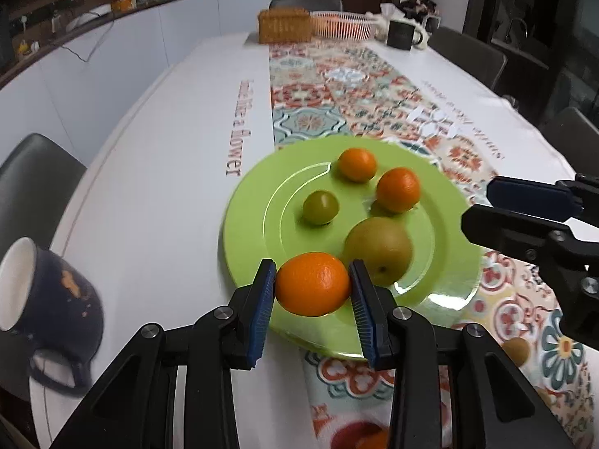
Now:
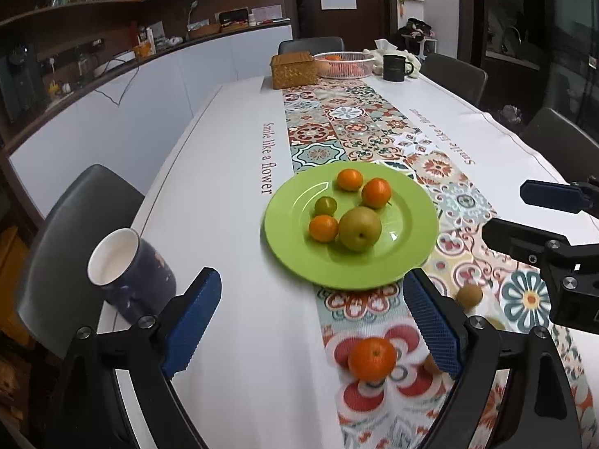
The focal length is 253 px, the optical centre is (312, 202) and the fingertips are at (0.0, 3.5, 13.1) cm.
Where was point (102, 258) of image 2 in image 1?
[10, 286]
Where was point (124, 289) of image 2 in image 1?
[29, 338]
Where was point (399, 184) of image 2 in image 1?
[427, 179]
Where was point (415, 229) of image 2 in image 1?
[453, 252]
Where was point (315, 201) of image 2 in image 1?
[304, 196]
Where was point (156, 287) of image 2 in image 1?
[74, 326]
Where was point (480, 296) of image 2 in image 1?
[527, 353]
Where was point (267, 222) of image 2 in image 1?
[228, 225]
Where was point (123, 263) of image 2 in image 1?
[23, 297]
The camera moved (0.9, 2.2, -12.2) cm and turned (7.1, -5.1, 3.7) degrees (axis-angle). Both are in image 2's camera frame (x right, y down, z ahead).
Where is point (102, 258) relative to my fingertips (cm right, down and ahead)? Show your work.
Match in image 1: (10, 286)
Lens distortion: too large to triangulate
Depth by eye ≈ 20.4 cm
Right of the camera ≈ -23.3 cm
Down from the camera ≈ 6.2 cm
Offset = (right, down, depth) - fingertips = (-23.3, 6.2, 20.4) - (0.0, 3.5, 13.1) = (-23.3, 2.7, 7.3) cm
Is that point where the fingertips would close? no
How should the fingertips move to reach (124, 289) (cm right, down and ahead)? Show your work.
Match in image 1: (29, 338)
Lens distortion: too large to triangulate
Depth by eye ≈ 18.1 cm
Right of the camera ≈ -17.9 cm
Down from the camera ≈ 8.2 cm
Offset = (right, down, depth) - fingertips = (-17.9, 8.2, 18.1) - (0.0, 3.5, 13.1) = (-17.9, 4.7, 5.0) cm
Is that point where the fingertips would close? no
